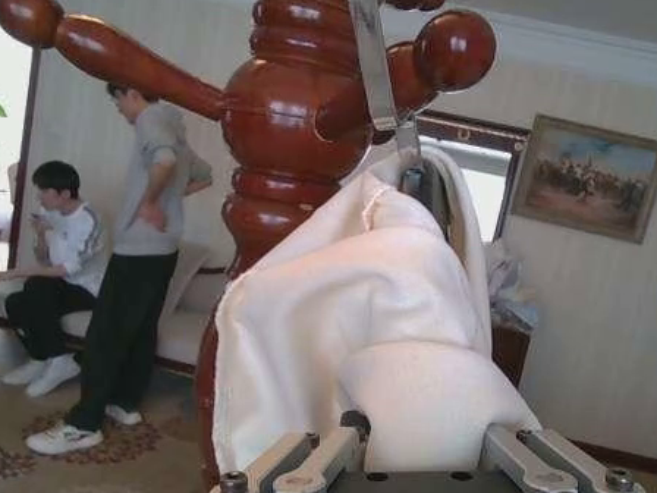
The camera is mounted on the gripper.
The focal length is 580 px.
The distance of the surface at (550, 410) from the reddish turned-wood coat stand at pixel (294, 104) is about 3.60 meters.
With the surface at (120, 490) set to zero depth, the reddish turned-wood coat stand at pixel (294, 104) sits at -1.94 meters.
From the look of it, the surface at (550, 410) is 3.45 meters from the camera.
